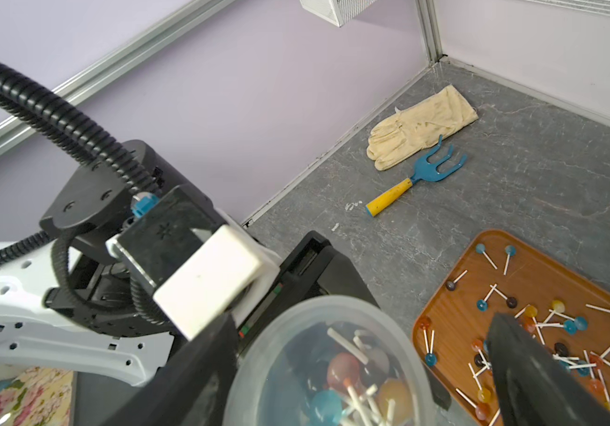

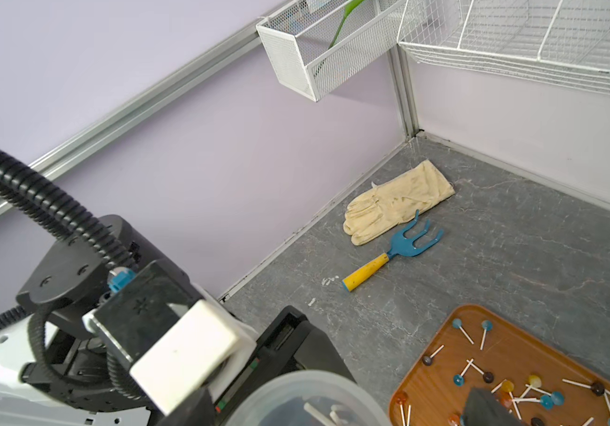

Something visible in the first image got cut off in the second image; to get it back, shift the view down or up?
down
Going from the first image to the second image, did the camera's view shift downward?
no
